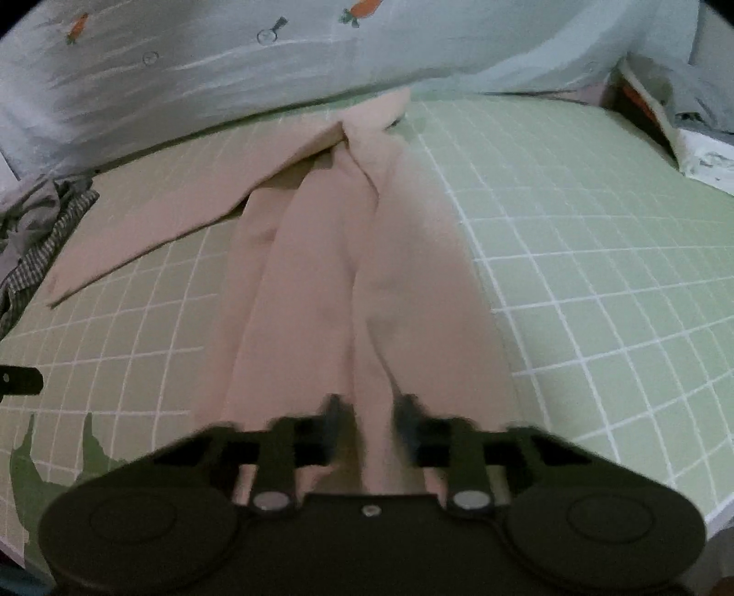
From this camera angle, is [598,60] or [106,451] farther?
[598,60]

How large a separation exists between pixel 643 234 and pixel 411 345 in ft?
0.939

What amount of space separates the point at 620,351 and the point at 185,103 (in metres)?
0.617

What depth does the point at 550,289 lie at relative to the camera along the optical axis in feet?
0.717

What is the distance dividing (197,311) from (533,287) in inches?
9.47

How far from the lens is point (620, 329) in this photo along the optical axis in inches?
7.60

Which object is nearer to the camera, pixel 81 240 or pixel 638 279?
pixel 638 279

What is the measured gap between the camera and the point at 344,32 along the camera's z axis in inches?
14.24

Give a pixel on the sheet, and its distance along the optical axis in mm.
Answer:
[596,229], 262 mm

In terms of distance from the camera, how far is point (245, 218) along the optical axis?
10.78 inches

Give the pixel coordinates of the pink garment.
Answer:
(413, 284)

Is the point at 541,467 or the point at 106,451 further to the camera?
the point at 106,451

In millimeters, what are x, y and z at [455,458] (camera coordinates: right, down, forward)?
(18, 31, 69)

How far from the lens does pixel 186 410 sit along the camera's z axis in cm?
18.1

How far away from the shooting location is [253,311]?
0.647 ft

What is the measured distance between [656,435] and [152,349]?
1.113ft

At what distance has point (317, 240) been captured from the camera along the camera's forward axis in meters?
0.234

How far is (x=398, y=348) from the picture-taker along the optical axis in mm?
162

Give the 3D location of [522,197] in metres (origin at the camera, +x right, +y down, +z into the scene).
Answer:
(0.141, -0.112, 0.291)
